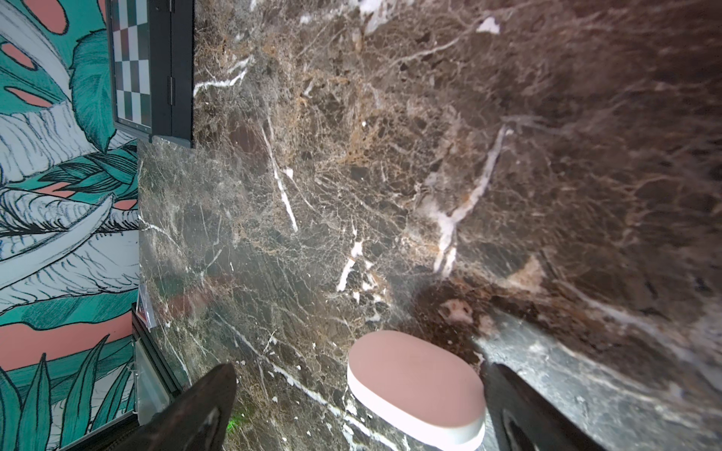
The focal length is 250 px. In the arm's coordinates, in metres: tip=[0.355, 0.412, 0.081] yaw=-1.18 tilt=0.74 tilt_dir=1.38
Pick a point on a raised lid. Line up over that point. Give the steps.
Raised lid: pixel (414, 382)
Spot straight below the gripper: (390, 348)
Gap right in the picture ≈ 0.015 m
Gap up in the picture ≈ -0.006 m
Picture right, in the arm's axes = (cos(yaw), sin(yaw)) = (cos(-1.18), sin(-1.18)) = (0.381, -0.925)
Picture up, in the arm's axes = (-sin(yaw), cos(yaw)) = (0.925, 0.381)
Move = gap right × picture right + gap up × picture up = 0.015 × (0.381, -0.925) + (-0.006) × (0.925, 0.381) = (0.000, -0.016) m
Goal = tip + move = (0.355, 0.412) + (0.000, -0.016) = (0.355, 0.396) m
Distance to move = √(0.000² + (-0.016)²) = 0.016 m
Already lined up (within 0.02 m)? 0.016 < 0.02, so yes
